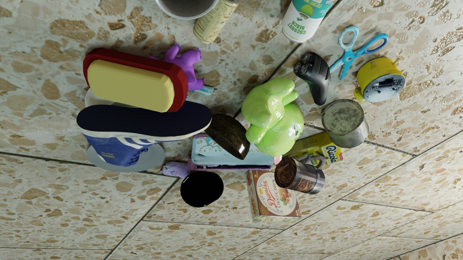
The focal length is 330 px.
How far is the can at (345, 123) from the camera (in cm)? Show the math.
Opposite edges: (345, 99), (345, 147)
Real size ≈ 11.1 cm
Size in pixels = 147 − 99 = 48 px
Depth = focal length × real size / size in pixels = 330 × 11.1 / 48 = 76.3 cm
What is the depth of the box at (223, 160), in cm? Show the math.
Opposite edges: (190, 156), (272, 157)
Real size ≈ 20.8 cm
Size in pixels = √((272 − 190)² + (157 − 156)²) = 82 px
Depth = focal length × real size / size in pixels = 330 × 20.8 / 82 = 83.7 cm
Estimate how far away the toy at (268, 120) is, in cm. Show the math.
Opposite edges: (276, 78), (276, 164)
Real size ≈ 17.8 cm
Size in pixels = 164 − 78 = 86 px
Depth = focal length × real size / size in pixels = 330 × 17.8 / 86 = 68.3 cm
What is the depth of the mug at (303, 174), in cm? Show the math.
Opposite edges: (274, 174), (324, 174)
Real size ≈ 12.9 cm
Size in pixels = 324 − 274 = 50 px
Depth = focal length × real size / size in pixels = 330 × 12.9 / 50 = 85.1 cm
